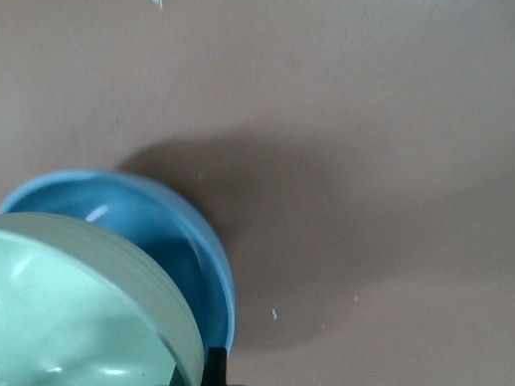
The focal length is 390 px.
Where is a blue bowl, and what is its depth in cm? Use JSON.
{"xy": [160, 241], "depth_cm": 21.3}
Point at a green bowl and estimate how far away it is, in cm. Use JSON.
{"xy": [46, 326], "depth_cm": 17.9}
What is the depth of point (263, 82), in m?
0.187
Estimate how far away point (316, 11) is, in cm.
17.2
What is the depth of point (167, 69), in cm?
19.5
